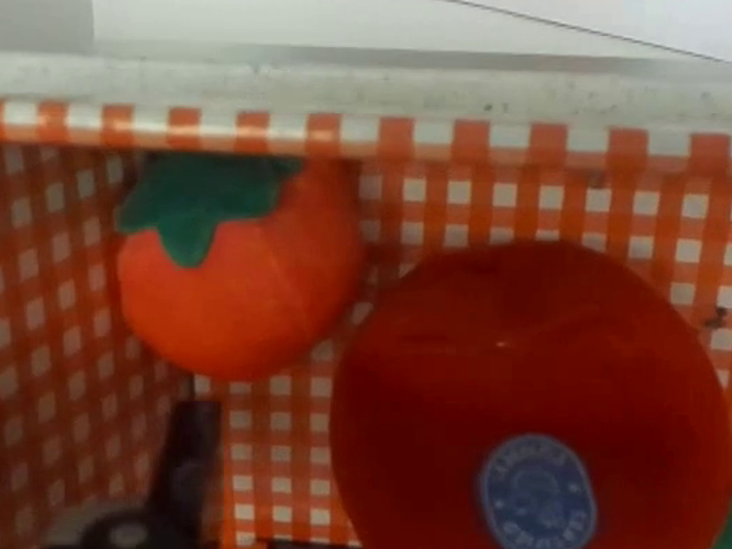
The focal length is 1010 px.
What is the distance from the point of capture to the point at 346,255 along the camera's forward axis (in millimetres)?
219

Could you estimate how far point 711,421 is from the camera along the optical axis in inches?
7.90

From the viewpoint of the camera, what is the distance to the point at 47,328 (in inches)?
8.03

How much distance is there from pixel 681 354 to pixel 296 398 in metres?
0.101

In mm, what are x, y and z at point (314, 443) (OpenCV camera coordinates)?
(-14, 45, 267)

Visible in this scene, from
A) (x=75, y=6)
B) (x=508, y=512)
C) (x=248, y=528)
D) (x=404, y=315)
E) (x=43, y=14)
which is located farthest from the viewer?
(x=75, y=6)

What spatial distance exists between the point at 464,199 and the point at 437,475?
80 mm

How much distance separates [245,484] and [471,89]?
121 mm

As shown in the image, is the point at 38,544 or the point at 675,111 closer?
the point at 38,544

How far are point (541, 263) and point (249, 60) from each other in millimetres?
92

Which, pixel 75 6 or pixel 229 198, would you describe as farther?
pixel 75 6

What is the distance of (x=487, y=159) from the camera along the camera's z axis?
0.146 m

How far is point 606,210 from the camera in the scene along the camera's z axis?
24.3 centimetres

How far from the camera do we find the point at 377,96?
24.5cm

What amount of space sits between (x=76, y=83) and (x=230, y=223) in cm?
7.8

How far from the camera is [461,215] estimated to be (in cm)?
24.8

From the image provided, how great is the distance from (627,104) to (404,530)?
111mm

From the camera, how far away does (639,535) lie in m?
0.190

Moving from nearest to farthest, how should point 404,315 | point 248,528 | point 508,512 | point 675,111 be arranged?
point 508,512 → point 404,315 → point 675,111 → point 248,528

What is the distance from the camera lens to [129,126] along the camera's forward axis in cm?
15.2

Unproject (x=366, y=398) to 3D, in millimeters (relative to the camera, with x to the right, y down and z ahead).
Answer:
(0, 25, 199)

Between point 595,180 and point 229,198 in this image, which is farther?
point 595,180

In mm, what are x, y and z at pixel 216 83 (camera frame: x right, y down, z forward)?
(-37, -47, 250)
